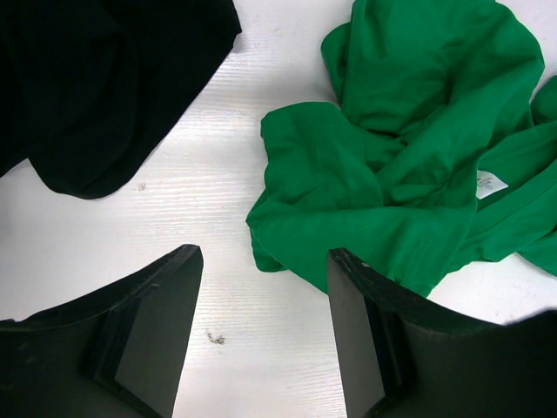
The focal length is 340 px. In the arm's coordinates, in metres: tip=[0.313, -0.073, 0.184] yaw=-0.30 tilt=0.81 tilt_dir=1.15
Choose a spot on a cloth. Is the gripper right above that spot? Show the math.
Cloth: pixel (372, 178)
Going straight down, the gripper lands at: (249, 224)
Gap right in the image ≈ 0.094 m
Gap up in the image ≈ 0.035 m
Image right, in the arm's axes = (cos(yaw), sin(yaw)) = (cos(-0.30), sin(-0.30)) = (0.955, -0.296)
Image up, in the arm's axes = (-sin(yaw), cos(yaw)) = (0.296, 0.955)
Move = gap right × image right + gap up × image up = 0.094 × (0.955, -0.296) + 0.035 × (0.296, 0.955) = (0.100, 0.006) m
Goal = tip + move = (0.313, -0.073) + (0.100, 0.006) = (0.413, -0.067) m
Length of the move = √(0.100² + 0.006²) = 0.100 m
Lined up (within 0.02 m)? 0.100 ≥ 0.02, so no
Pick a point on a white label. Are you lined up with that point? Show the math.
White label: pixel (490, 185)
Going straight down, the gripper lands at: (249, 224)
Gap right in the image ≈ 0.203 m
Gap up in the image ≈ 0.031 m
Image right, in the arm's axes = (cos(yaw), sin(yaw)) = (cos(-0.30), sin(-0.30)) = (0.955, -0.296)
Image up, in the arm's axes = (-sin(yaw), cos(yaw)) = (0.296, 0.955)
Move = gap right × image right + gap up × image up = 0.203 × (0.955, -0.296) + 0.031 × (0.296, 0.955) = (0.203, -0.030) m
Goal = tip + move = (0.313, -0.073) + (0.203, -0.030) = (0.516, -0.103) m
Length of the move = √(0.203² + (-0.030)²) = 0.205 m
Lined up (within 0.02 m)? 0.205 ≥ 0.02, so no
